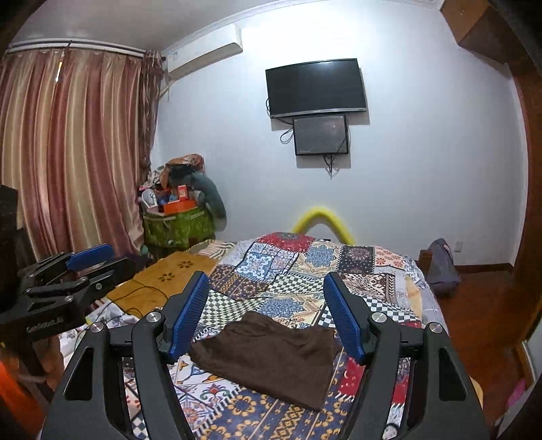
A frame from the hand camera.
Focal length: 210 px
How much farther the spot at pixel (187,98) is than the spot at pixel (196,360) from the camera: 1.43 meters.
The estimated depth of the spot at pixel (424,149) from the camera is 1.14 meters.
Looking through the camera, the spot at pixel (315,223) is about 1.64 meters away.
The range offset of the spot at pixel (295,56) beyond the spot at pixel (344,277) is 0.58 meters.
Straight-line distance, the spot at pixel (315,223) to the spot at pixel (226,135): 1.08 meters.
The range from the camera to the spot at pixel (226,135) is 1.71 meters.
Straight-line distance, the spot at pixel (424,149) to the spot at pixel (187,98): 2.17 meters.
